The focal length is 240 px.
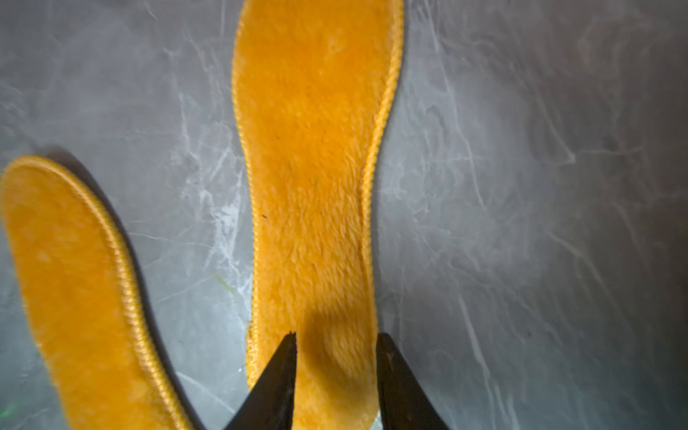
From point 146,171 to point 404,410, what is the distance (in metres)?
0.157

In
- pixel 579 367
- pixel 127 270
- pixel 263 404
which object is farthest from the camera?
pixel 127 270

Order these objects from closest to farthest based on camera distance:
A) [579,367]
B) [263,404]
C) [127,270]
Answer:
[263,404] → [579,367] → [127,270]

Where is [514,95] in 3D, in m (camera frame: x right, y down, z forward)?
(0.073, -0.044, 0.099)

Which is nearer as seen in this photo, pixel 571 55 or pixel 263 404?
pixel 263 404

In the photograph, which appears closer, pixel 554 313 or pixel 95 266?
pixel 554 313

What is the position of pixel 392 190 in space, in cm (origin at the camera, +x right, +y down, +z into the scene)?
(2.5, -0.9, 10.8)

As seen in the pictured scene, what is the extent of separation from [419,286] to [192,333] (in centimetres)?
11.7

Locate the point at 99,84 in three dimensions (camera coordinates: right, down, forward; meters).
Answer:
(-0.139, -0.069, 0.141)

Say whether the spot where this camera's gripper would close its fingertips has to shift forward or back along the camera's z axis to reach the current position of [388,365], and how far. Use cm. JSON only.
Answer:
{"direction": "back", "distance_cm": 1.9}

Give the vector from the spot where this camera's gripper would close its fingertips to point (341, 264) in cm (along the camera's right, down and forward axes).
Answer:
(0.1, -2.9, 0.8)

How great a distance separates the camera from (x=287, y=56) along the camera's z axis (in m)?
0.113

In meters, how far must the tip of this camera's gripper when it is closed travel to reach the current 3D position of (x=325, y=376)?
0.017

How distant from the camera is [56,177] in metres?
0.136

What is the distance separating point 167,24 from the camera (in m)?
0.133

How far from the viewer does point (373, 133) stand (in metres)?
0.106

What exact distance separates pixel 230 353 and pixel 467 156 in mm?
141

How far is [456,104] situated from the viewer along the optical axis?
0.103 m

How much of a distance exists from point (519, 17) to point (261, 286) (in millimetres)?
154

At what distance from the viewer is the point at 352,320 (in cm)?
10.1

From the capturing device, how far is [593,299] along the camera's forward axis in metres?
0.092

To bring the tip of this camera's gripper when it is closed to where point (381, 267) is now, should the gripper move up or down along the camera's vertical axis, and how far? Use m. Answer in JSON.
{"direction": "up", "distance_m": 0.027}

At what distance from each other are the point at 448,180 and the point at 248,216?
95 mm

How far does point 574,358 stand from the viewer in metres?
0.093

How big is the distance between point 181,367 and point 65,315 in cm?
7.2

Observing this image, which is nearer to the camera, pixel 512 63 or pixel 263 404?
pixel 263 404

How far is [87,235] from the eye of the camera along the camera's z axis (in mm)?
132
